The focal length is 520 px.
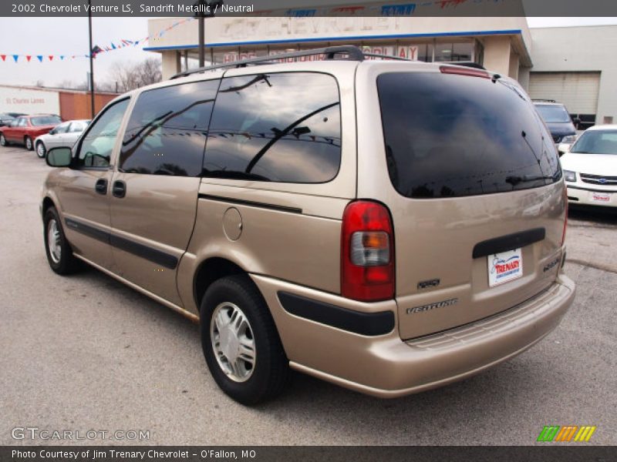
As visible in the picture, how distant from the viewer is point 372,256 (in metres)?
2.31

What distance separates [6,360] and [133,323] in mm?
922

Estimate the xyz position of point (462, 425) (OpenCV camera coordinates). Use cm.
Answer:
(83, 106, 280)

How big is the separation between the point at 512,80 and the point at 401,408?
2.12 m

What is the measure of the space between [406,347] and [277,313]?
26.9 inches

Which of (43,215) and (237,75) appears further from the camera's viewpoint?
(43,215)

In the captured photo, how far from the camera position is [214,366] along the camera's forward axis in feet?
10.3

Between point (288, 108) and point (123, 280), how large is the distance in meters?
2.27

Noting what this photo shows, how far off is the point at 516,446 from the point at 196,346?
2.20 metres

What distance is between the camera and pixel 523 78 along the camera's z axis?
29.9 m

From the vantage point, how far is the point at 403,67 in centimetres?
257

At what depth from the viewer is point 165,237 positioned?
136 inches

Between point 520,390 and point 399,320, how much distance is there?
137 cm

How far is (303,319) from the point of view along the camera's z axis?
8.19ft

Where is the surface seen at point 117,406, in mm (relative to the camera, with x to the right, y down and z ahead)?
(-1090, 1006, 2951)

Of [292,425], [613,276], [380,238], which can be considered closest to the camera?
[380,238]

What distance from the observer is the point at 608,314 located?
14.4 feet

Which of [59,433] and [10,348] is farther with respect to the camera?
[10,348]

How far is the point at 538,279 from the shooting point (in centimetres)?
299

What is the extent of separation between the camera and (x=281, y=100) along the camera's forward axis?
9.04ft

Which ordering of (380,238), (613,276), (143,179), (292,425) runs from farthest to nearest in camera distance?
1. (613,276)
2. (143,179)
3. (292,425)
4. (380,238)

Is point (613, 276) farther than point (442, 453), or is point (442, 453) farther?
point (613, 276)

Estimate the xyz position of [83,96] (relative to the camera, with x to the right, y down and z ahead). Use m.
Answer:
(-16.58, -9.93, 38.12)
